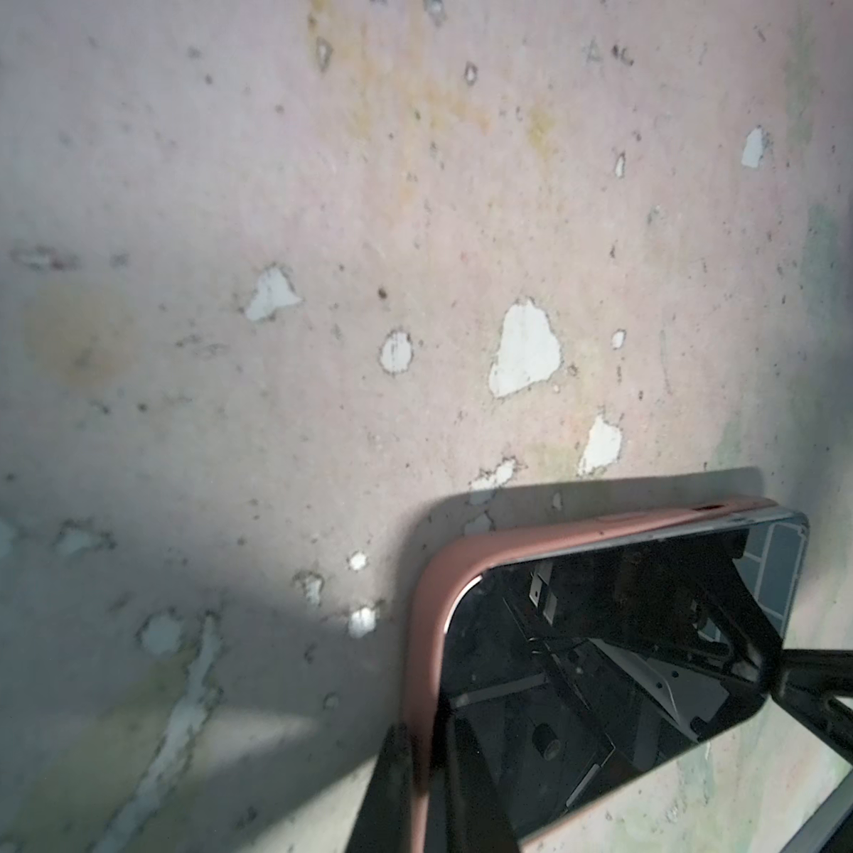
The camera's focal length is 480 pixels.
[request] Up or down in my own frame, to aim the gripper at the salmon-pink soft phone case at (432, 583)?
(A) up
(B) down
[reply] (A) up
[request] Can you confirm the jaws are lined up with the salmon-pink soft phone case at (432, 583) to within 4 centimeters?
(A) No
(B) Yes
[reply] (B) Yes
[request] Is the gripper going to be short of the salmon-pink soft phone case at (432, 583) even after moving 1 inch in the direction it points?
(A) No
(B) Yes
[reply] (A) No
